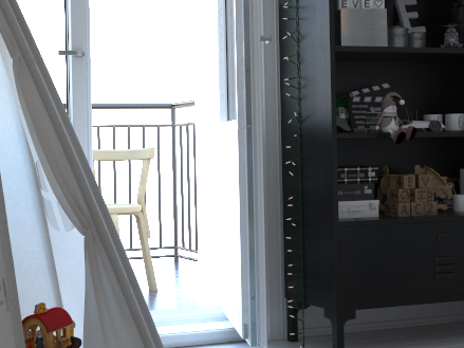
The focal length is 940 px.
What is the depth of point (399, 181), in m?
3.530
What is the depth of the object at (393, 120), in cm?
329.2
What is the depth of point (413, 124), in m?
3.429
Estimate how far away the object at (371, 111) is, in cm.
357.4
